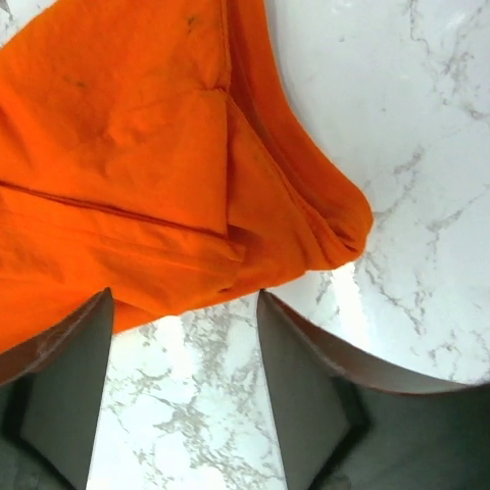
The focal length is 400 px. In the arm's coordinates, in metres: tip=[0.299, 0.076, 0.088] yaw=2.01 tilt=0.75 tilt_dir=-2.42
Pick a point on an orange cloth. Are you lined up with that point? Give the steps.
Orange cloth: at (126, 152)
Where the gripper would land if lowered straight down: (210, 273)
Offset right in the picture: about -0.044 m
Offset up in the picture: about 0.059 m
Picture right, in the arm's axes = (cos(yaw), sin(yaw)) = (cos(2.01), sin(2.01)) = (-0.425, 0.905)
Picture up, in the arm's axes = (-sin(yaw), cos(yaw)) = (-0.905, -0.425)
Move = offset right * picture right + offset up * picture up = -0.044 * (-0.425, 0.905) + 0.059 * (-0.905, -0.425) = (-0.035, -0.065) m
New position = tip + move = (0.299, 0.076) + (-0.035, -0.065) = (0.264, 0.011) m
Length of the move = sqrt((-0.035)^2 + (-0.065)^2) = 0.074 m
Lined up (within 0.02 m)? 0.074 >= 0.02, so no
